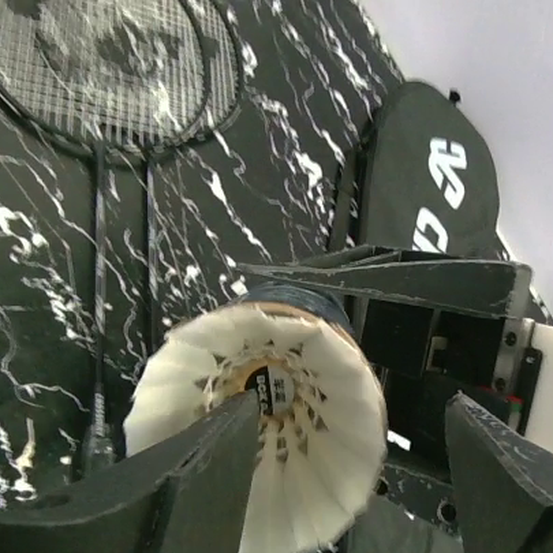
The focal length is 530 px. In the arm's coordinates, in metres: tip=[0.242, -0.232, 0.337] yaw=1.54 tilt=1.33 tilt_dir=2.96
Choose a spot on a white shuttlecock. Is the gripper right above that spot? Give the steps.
White shuttlecock: pixel (320, 460)
Going straight down, the gripper lands at: (350, 401)
Error right in the picture ≈ 0.000 m
Error up in the picture ≈ -0.014 m
Picture right, in the arm's axes = (cos(yaw), sin(yaw)) = (cos(1.54), sin(1.54)) = (0.031, 1.000)
Picture up, in the arm's axes = (-sin(yaw), cos(yaw)) = (-1.000, 0.031)
Move = error right × picture right + error up × picture up = 0.000 × (0.031, 1.000) + (-0.014) × (-1.000, 0.031) = (0.014, 0.000) m
New position = tip + move = (0.242, -0.232) + (0.014, 0.000) = (0.256, -0.232) m
Distance to move = √(0.014² + 0.000²) = 0.014 m
Lined up (within 0.02 m)? 0.014 < 0.02, so yes
